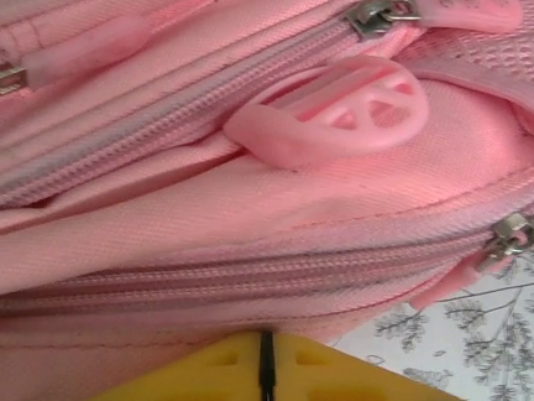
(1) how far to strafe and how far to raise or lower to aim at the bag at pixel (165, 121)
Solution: left 0.020 m and up 0.041 m
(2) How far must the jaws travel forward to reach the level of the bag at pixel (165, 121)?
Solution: 0.020 m
